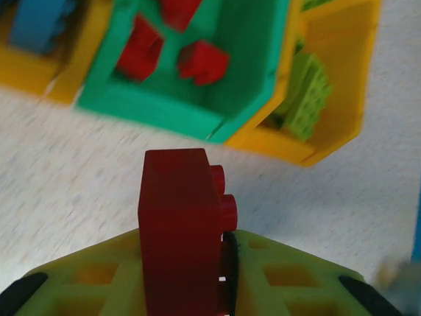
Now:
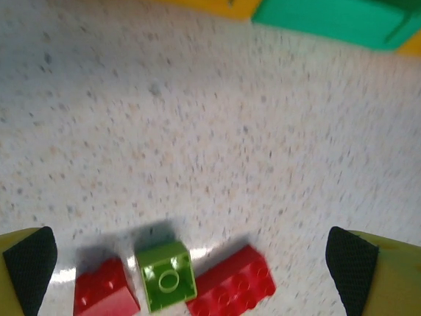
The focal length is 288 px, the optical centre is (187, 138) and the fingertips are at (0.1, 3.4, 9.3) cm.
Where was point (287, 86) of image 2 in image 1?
[127, 162]
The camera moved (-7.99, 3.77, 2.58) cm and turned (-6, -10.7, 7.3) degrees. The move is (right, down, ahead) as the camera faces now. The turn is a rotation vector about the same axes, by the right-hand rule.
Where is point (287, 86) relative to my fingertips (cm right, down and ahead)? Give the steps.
Match in image 1: (127, 162)
Lens distortion: small
Without the rotation = (127, 162) rotated by (6, 10.7, -7.3) degrees = (183, 135)
Parallax in x = 183 - 287 = -104 px
Pixels from centre = 183 - 187 = -4 px
Depth = (focal length * move right - pixels from centre * move ahead) / parallax = (288 * (-7.99) - (-4) * 2.58) / (-104) = (-2301.12 - (-10.32)) / (-104) = -2290.8 / (-104) = 22.0 cm
Right of the camera = (x - centre x) * depth / focal length = (287 - 187) * 22.0 / 288 = 7.6 cm
Down from the camera = (y - centre y) * depth / focal length = (86 - 138) * 22.0 / 288 = -4.0 cm
From the fingertips = (right, down, depth) - fingertips = (7.6, -4.0, 22.0) - (0.1, 3.4, 9.3) = (7.5, -7.4, 12.7) cm
Would closing now pinch that exact spot? no
